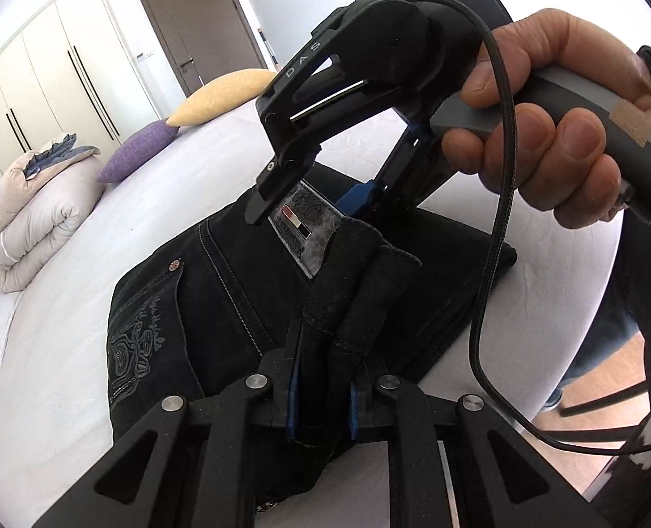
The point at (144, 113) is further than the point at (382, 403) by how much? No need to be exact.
7 ft
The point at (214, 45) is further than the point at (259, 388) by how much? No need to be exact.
7 ft
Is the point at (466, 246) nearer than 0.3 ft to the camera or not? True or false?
false
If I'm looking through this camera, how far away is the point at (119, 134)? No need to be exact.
7 ft
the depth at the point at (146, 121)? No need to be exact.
8 ft
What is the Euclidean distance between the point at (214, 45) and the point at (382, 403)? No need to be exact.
12 ft
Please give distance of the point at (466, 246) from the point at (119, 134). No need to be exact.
12 ft
